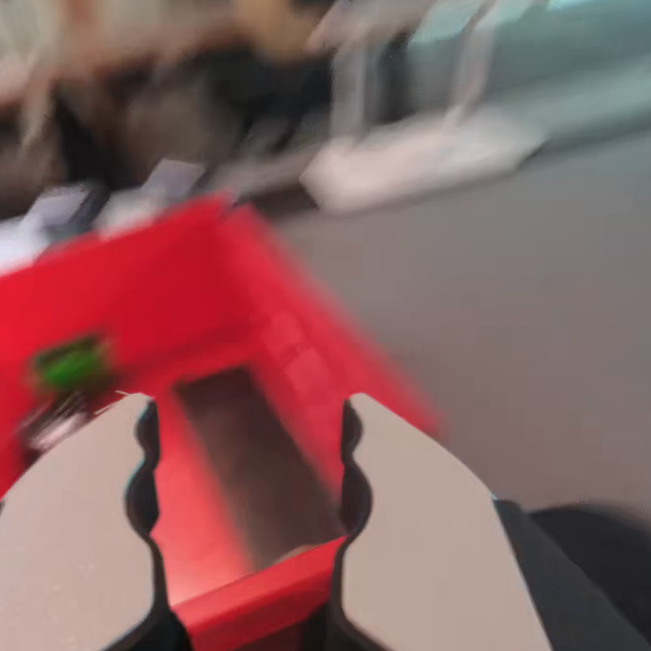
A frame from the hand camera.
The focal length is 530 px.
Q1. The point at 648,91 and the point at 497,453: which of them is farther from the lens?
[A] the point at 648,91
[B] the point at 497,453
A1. [A]

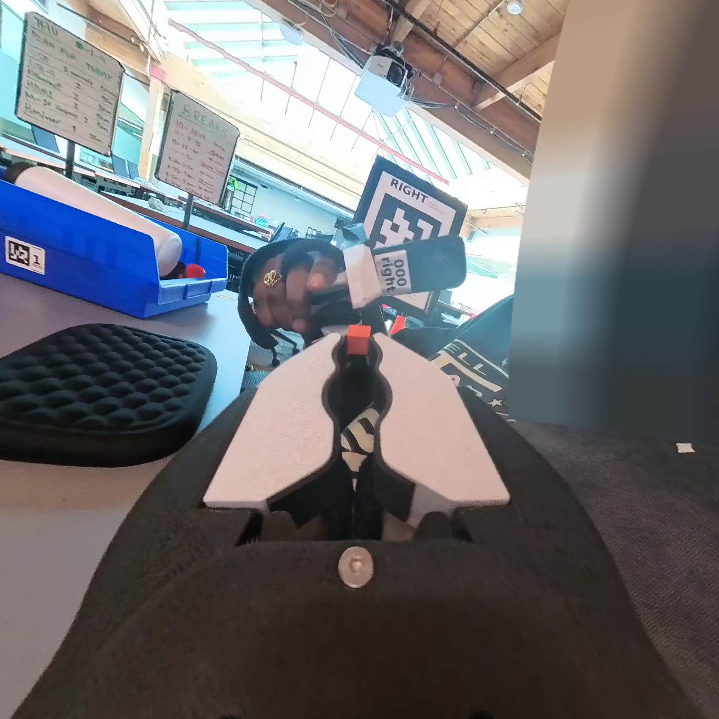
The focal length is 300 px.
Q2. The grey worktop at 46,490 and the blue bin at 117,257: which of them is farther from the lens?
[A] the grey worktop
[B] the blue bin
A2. [B]

